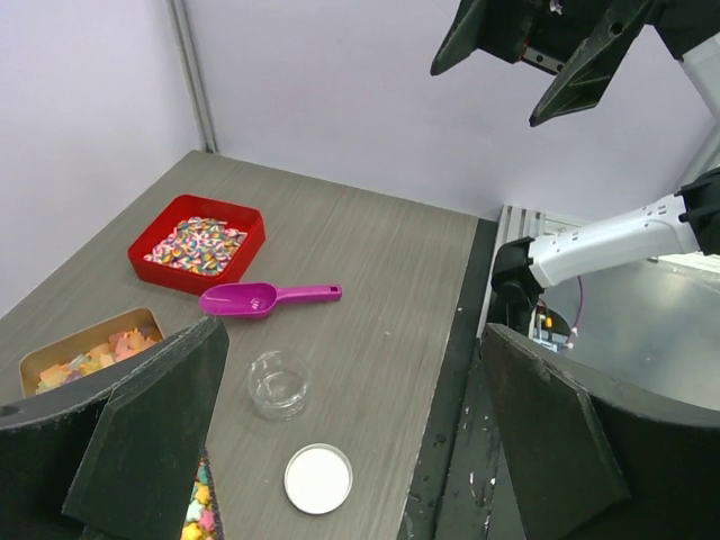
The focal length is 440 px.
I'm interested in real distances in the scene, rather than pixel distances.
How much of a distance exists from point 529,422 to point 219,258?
75.6cm

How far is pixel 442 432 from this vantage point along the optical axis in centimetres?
61.9

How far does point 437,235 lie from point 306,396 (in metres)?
0.424

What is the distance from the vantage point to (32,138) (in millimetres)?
683

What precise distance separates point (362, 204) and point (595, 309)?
49.3 centimetres

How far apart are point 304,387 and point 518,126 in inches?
24.09

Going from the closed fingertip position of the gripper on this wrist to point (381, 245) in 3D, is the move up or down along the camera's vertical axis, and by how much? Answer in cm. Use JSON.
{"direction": "up", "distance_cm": 7.0}

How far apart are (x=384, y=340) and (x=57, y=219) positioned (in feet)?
1.983

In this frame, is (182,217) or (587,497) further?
(182,217)

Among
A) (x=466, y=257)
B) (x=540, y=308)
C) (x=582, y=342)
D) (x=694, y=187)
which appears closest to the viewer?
(x=694, y=187)

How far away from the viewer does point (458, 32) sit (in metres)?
0.351

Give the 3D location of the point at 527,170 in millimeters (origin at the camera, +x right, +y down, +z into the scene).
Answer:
(335, -206, 887)

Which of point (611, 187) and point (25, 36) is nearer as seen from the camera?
point (25, 36)

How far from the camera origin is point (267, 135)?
1.027 meters

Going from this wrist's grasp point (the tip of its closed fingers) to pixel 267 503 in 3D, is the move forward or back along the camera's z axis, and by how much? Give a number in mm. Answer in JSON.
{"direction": "forward", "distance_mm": 392}

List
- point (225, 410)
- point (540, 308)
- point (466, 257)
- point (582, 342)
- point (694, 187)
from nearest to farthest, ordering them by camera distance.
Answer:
point (694, 187)
point (225, 410)
point (582, 342)
point (540, 308)
point (466, 257)

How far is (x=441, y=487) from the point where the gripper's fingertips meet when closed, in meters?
0.505

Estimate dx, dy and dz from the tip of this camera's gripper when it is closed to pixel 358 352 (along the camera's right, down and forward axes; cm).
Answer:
(-0.1, 10.8, 54.5)

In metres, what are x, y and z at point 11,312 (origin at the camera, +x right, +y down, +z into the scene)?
(-0.577, 0.066, 0.721)

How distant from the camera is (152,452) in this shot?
0.096m

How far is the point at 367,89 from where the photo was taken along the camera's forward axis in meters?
0.870

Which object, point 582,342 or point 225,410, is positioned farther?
point 582,342

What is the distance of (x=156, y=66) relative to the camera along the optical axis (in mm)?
884

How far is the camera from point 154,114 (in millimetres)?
917

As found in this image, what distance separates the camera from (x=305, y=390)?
2.039 ft

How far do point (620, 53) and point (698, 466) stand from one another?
361 mm

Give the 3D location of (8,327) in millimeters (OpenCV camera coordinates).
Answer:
(-564, 89, 699)
